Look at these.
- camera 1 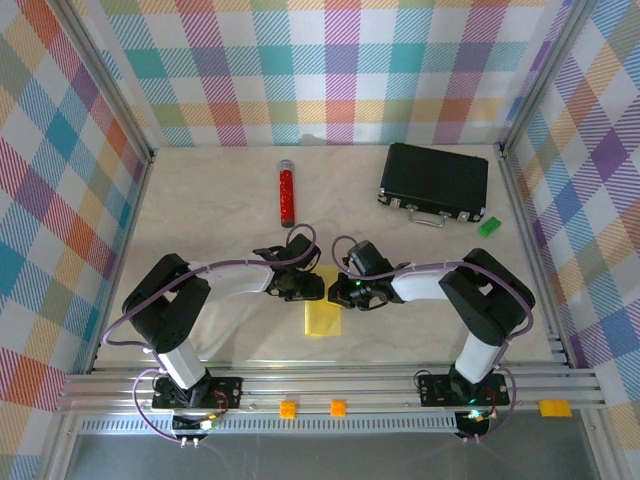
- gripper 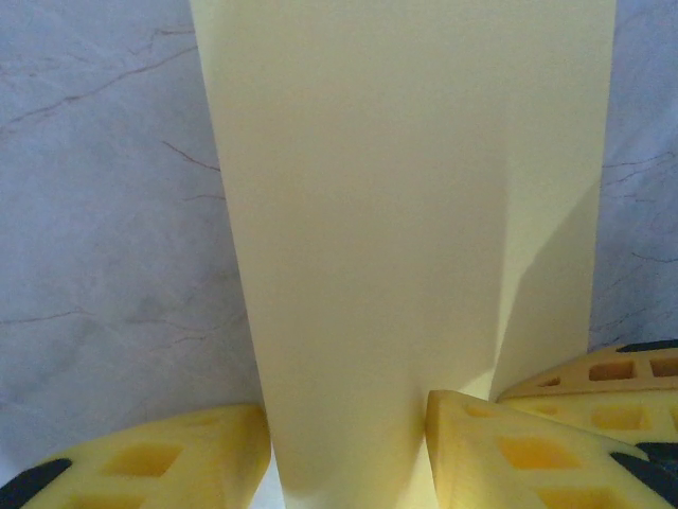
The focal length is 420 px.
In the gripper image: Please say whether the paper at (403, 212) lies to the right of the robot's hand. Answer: Yes.
